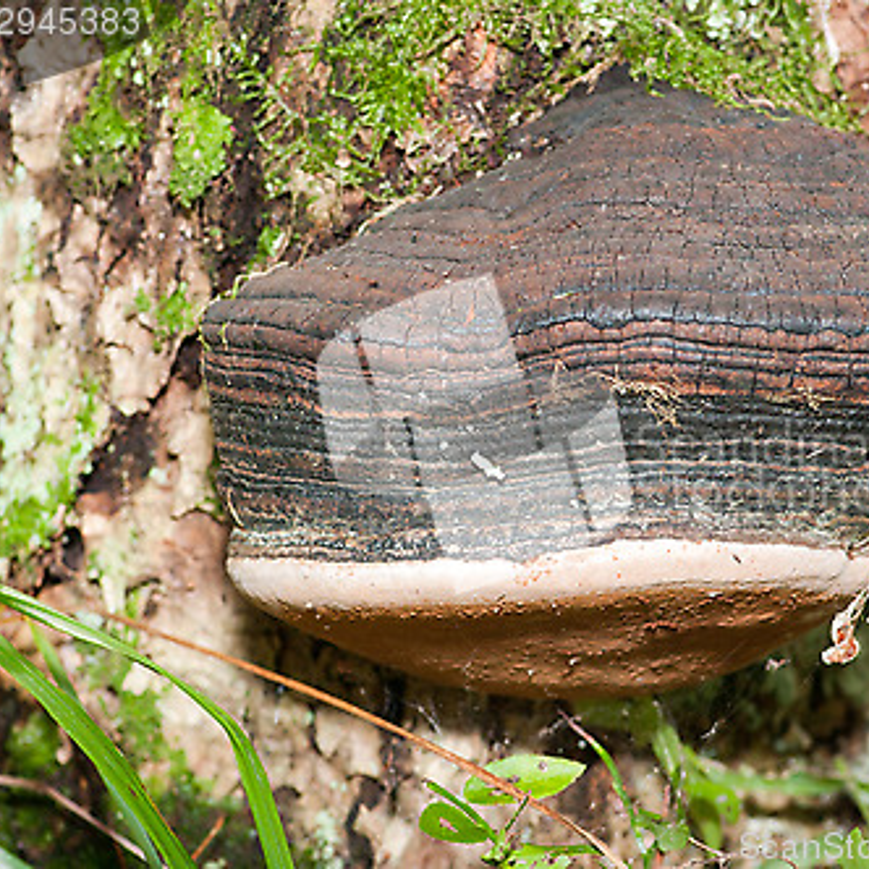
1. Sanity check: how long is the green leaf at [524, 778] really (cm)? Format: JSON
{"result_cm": 2.7}
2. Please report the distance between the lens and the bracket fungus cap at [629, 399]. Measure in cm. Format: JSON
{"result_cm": 37.1}
